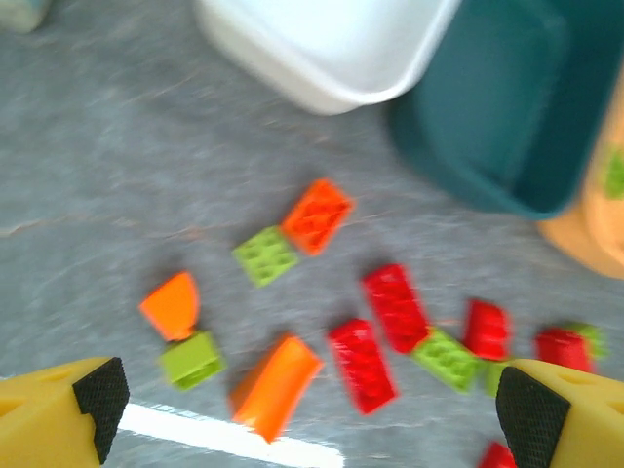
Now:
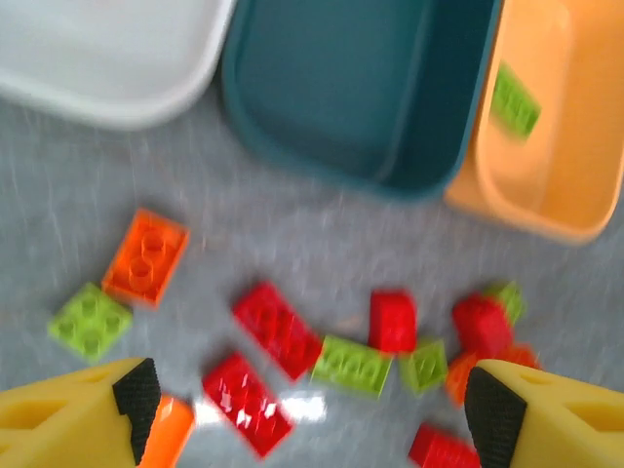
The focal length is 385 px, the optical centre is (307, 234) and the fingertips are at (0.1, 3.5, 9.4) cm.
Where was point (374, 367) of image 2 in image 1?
[465, 367]
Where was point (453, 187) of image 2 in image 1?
[557, 226]
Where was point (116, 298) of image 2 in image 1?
[288, 243]
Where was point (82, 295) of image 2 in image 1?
[267, 233]
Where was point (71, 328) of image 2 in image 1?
[254, 256]
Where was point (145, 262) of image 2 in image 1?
[313, 221]
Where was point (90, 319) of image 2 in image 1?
[268, 253]
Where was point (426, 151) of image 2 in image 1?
[540, 189]
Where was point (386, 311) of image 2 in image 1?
[483, 318]
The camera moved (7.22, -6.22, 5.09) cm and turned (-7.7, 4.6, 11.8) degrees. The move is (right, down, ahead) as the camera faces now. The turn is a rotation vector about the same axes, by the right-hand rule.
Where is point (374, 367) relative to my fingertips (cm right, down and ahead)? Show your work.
Match in image 1: (465, 367)
Lens distortion: small
Without the rotation = (465, 367) rotated by (7.7, -4.6, -11.8) degrees = (443, 279)
Disparity in y = 279 - 367 = -88 px
Pixels from centre = 279 - 234 = 45 px
Depth = (focal length · move down - pixels from centre · move ahead) / disparity = (385 · (-6.22) - 45 · 5.09) / (-88) = (-2394.7 - 229.05) / (-88) = -2623.75 / (-88) = 29.8 cm
Right of the camera = (x - centre x) · depth / focal length = (374 - 307) · 29.8 / 385 = 5.2 cm
Down from the camera = (y - centre y) · depth / focal length = (367 - 234) · 29.8 / 385 = 10.3 cm
From the fingertips = (right, down, depth) - fingertips = (5.2, 10.3, 29.8) - (0.1, 3.5, 9.4) = (5.1, 6.8, 20.4) cm
Between the fingers? no
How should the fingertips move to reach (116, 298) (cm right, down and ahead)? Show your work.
Match in image 1: (288, 243)
Lens distortion: small
Without the rotation = (288, 243) rotated by (7.7, -4.6, -11.8) degrees = (254, 198)
Disparity in x = 254 - 116 = 138 px
Pixels from centre = 254 - 307 = -53 px
Depth = (focal length · move right - pixels from centre · move ahead) / disparity = (385 · 7.22 - (-53) · 5.09) / 138 = (2779.7 - (-269.77)) / 138 = 3049.47 / 138 = 22.1 cm
Right of the camera = (x - centre x) · depth / focal length = (116 - 307) · 22.1 / 385 = -11.0 cm
Down from the camera = (y - centre y) · depth / focal length = (298 - 234) · 22.1 / 385 = 3.7 cm
From the fingertips = (right, down, depth) - fingertips = (-11.0, 3.7, 22.1) - (0.1, 3.5, 9.4) = (-11.1, 0.2, 12.7) cm
Between the fingers? no
